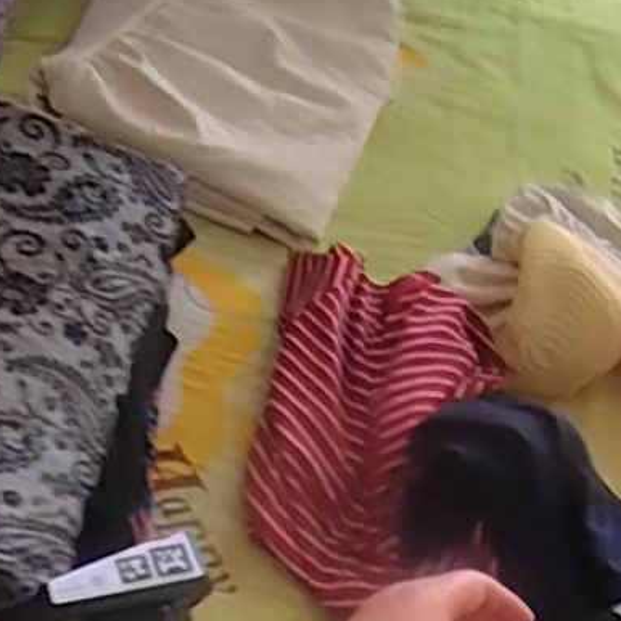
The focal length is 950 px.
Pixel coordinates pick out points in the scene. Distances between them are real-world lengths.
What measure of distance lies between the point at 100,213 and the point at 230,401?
0.571 ft

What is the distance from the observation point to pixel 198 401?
2.318 feet

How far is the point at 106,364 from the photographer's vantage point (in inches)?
23.31

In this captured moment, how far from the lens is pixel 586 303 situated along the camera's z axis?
697mm

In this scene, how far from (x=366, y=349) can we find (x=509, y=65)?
46.5 centimetres

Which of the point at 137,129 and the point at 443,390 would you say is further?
the point at 137,129

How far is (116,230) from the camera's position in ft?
2.059

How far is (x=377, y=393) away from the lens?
67.9cm

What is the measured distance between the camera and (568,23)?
112.0cm

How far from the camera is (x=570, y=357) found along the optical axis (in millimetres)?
712

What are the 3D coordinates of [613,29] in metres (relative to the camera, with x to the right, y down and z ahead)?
(0.345, -0.320, 1.123)

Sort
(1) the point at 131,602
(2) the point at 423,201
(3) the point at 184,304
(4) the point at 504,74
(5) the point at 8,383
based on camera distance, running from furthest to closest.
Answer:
(4) the point at 504,74, (2) the point at 423,201, (3) the point at 184,304, (5) the point at 8,383, (1) the point at 131,602

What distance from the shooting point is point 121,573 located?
1.246 feet

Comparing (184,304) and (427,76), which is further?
(427,76)

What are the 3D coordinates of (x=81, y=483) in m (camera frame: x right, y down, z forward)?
(-0.135, 0.102, 0.554)

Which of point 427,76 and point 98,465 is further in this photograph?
point 427,76

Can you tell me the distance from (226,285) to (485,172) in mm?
307

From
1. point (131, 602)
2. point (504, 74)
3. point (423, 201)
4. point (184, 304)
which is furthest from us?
point (504, 74)

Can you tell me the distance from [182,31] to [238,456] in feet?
1.412

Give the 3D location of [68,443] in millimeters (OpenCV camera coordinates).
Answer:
(-144, 79, 557)

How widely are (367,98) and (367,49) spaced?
58 mm

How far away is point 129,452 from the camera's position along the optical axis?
1.943ft
